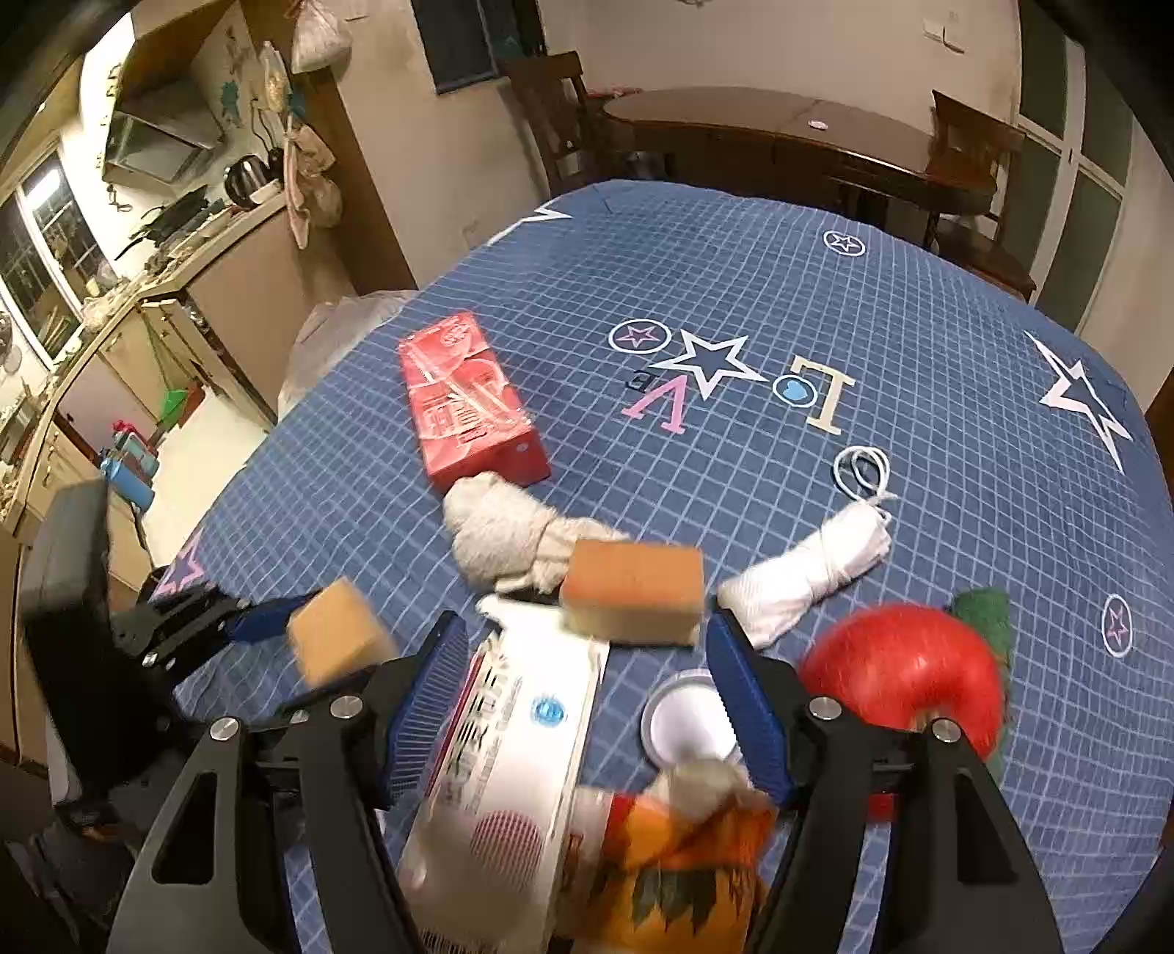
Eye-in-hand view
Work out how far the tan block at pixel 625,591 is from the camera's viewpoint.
~15.6 centimetres.
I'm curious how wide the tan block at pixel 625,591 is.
~5.1 centimetres.
